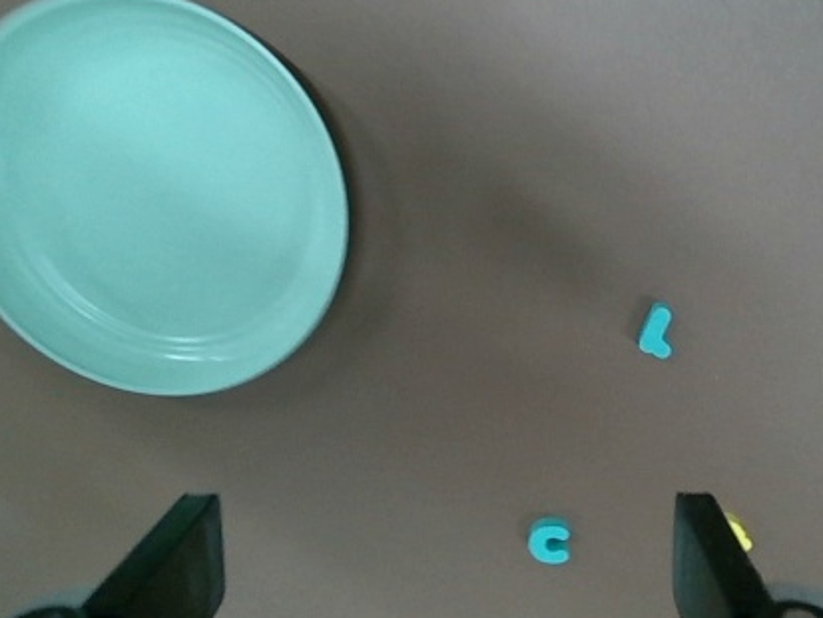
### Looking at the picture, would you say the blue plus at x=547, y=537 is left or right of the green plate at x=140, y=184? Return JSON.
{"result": "right"}

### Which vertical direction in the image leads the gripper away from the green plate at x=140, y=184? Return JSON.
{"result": "down"}

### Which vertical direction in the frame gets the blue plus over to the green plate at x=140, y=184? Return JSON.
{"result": "up"}

